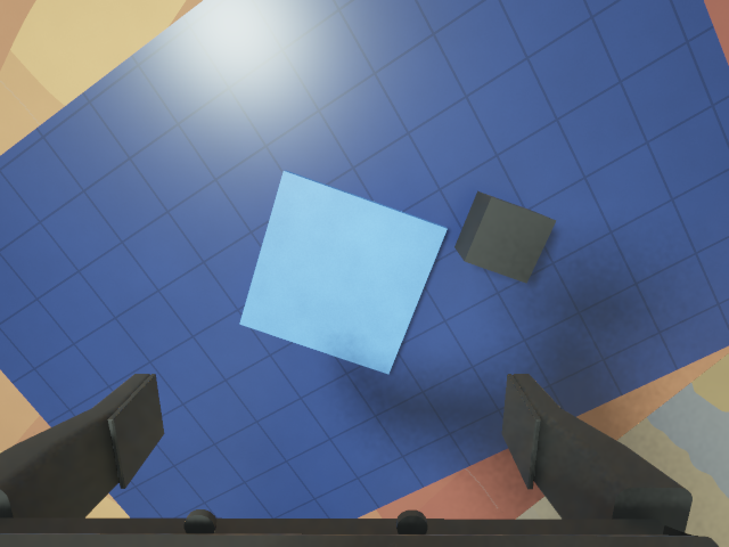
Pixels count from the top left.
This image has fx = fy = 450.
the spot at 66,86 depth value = 21.8 cm.
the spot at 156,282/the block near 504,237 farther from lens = The spot at 156,282.
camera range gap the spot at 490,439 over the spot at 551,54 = 5.5 cm.
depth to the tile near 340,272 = 23.0 cm.
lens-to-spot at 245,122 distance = 21.8 cm.
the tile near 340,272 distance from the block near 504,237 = 8.3 cm.
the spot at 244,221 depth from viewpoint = 23.1 cm.
